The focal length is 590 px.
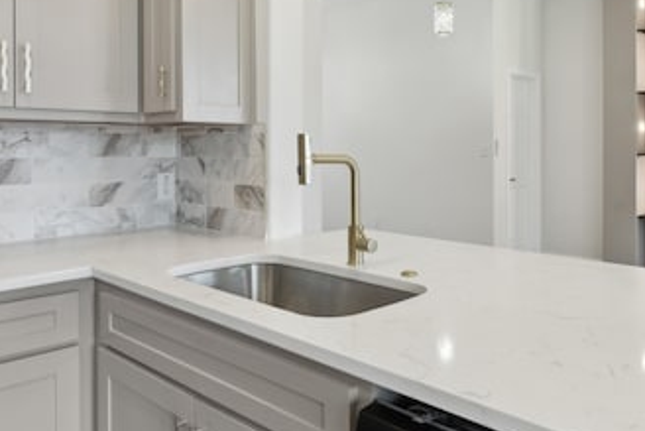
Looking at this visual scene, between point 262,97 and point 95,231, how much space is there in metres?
0.90

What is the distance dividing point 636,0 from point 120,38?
5070mm

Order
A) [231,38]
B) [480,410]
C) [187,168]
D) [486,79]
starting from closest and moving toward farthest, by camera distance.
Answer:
[480,410] → [231,38] → [187,168] → [486,79]

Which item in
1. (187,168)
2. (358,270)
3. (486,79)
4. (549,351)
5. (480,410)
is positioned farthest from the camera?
(486,79)

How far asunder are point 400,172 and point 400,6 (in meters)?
1.83

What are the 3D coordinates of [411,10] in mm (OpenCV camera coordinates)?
(977, -2234, 6139)

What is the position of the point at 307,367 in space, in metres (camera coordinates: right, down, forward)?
(-0.02, 0.28, 1.16)

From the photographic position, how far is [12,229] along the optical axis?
2267mm

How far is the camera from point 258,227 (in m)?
2.26

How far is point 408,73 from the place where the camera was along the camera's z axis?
6.26 m

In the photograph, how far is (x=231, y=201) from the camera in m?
2.38

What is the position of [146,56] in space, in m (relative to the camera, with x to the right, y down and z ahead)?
(-0.64, -0.59, 2.15)

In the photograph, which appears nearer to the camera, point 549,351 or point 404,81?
point 549,351

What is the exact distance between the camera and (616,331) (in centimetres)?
114

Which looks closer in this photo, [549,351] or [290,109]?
[549,351]

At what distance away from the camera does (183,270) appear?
1808 mm

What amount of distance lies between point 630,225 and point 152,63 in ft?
16.3

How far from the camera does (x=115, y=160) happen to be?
2499 millimetres

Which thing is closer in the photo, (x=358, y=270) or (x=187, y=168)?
(x=358, y=270)

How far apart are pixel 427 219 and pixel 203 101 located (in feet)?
14.7

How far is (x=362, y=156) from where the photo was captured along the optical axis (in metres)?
6.87

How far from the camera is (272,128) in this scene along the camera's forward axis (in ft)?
7.18

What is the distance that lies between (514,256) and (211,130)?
1.31 m
